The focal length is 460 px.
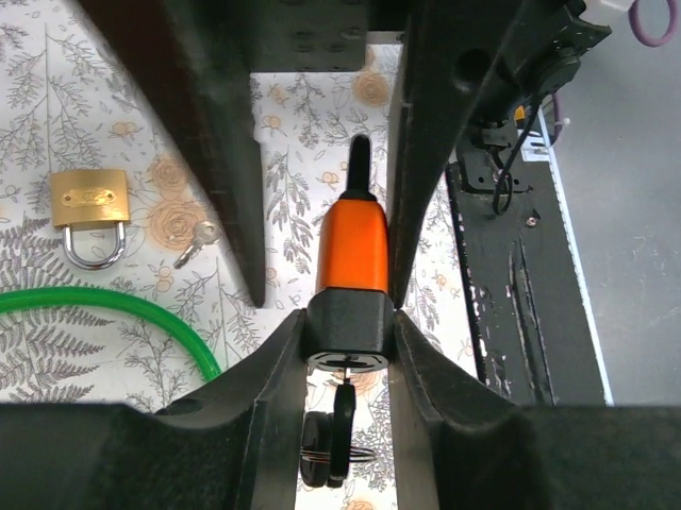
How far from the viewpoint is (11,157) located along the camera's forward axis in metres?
0.331

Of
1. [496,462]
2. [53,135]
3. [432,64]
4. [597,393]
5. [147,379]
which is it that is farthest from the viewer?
[597,393]

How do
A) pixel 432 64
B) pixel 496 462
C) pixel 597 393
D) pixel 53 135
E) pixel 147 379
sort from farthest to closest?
pixel 597 393 > pixel 53 135 > pixel 147 379 > pixel 432 64 > pixel 496 462

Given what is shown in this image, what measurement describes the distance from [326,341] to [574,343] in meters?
0.377

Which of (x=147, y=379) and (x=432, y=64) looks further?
(x=147, y=379)

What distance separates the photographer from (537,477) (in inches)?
1.40

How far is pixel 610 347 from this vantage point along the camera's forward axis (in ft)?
1.384

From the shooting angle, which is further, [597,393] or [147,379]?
[597,393]

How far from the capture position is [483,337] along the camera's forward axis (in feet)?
1.283

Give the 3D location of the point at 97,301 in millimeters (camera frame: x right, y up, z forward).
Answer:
(-162, -31, 310)

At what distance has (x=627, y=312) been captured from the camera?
0.440 m

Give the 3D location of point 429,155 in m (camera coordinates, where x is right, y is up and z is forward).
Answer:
(0.022, 0.024, 0.110)

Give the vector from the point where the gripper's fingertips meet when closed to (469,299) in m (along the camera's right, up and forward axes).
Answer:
(0.111, -0.019, 0.251)

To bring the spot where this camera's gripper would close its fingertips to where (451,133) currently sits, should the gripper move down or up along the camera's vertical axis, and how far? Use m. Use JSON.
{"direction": "up", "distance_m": 0.049}

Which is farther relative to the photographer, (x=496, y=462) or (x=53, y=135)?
(x=53, y=135)

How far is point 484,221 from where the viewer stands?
42.6cm

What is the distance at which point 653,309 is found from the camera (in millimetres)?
451

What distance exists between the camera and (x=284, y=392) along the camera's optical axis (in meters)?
0.089

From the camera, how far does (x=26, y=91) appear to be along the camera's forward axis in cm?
34.7

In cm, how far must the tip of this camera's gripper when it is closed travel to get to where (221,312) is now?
21.1

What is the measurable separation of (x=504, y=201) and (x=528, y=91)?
10.2 centimetres

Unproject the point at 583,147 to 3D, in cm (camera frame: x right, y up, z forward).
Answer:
(26.7, 11.9, 49.1)

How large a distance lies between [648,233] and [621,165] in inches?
3.21

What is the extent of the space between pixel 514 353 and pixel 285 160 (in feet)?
0.848

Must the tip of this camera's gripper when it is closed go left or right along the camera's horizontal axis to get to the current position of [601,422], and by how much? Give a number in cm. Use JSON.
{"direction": "right", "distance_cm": 1.6}

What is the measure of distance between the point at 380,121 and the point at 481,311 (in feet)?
0.648

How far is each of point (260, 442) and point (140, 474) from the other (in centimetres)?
3.0
